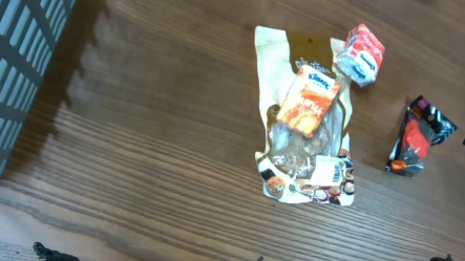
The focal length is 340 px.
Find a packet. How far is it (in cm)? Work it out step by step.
Position in the image: (426, 129)
Edge pixels: (388, 170), (439, 110)
Span in the image = sqrt((439 - 388)^2 + (170 - 110)^2) = 79 px
Actual span ≈ 11.5 cm
Distance = focal length * actual span / span in the image = 340 * 11.5 / 79 = 49.5 cm
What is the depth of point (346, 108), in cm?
47.8
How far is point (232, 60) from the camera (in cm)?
42.9
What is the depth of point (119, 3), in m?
0.384
